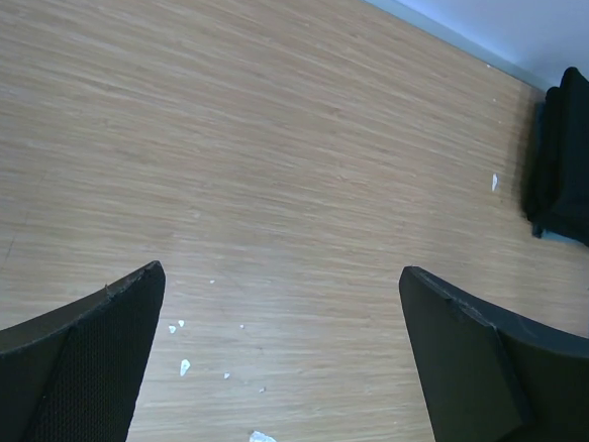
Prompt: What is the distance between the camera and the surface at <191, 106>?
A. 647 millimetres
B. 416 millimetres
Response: B

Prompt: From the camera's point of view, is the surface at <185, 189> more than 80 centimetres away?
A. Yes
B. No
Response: B

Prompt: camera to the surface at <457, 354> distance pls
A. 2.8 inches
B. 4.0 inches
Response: B

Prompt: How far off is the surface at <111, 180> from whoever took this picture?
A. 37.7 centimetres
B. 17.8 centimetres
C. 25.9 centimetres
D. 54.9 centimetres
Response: A

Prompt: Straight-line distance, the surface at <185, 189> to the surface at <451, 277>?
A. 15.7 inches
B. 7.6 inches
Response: A

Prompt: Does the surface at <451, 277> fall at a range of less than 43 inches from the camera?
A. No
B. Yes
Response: B

